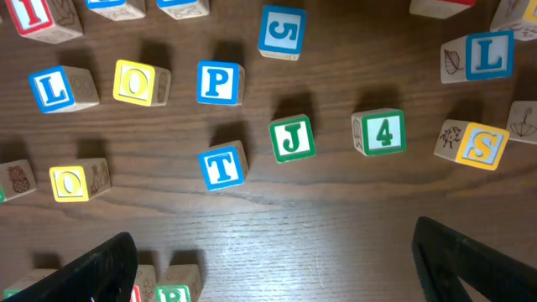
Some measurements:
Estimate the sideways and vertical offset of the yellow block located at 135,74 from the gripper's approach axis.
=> 3.8 inches to the left / 1.5 inches up
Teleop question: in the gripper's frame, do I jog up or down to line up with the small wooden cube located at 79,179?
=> down
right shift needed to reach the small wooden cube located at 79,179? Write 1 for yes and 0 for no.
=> 0
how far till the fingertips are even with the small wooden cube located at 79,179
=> approximately 4.5 inches
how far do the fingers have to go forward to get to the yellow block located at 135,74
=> approximately 5.2 inches
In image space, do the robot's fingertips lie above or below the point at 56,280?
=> above
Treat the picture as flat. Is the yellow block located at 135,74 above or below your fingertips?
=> above
